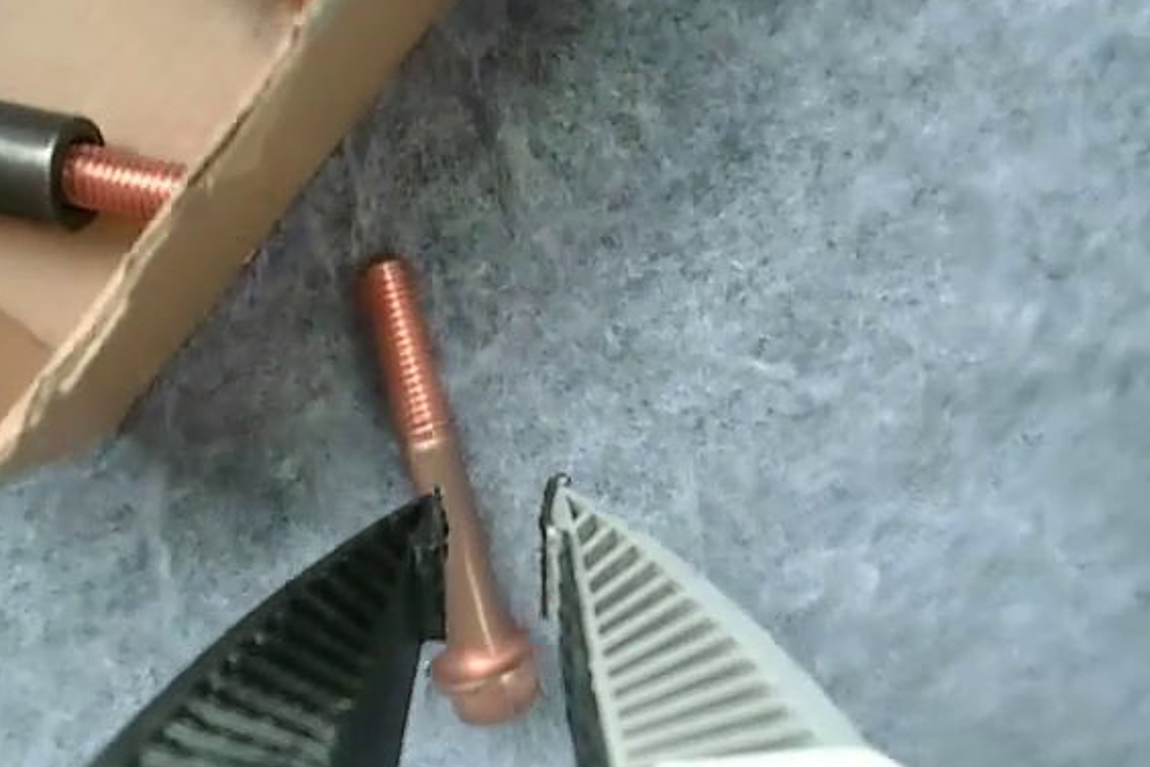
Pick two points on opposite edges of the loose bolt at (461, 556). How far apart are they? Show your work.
Actual size ~ 8.0 cm
Opposite edges: (402, 260), (494, 722)
Apparent size = sqrt((494 - 402)**2 + (722 - 260)**2) = 471 px
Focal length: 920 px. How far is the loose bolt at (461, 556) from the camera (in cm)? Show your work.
Distance from the camera = focal length * actual size / apparent size = 920 * 8.0 / 471 = 15.6 cm
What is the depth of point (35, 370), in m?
0.15
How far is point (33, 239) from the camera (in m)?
0.16
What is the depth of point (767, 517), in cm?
15.5
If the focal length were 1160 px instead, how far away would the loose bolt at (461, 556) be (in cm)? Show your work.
Distance from the camera = focal length * actual size / apparent size = 1160 * 8.0 / 471 = 19.7 cm
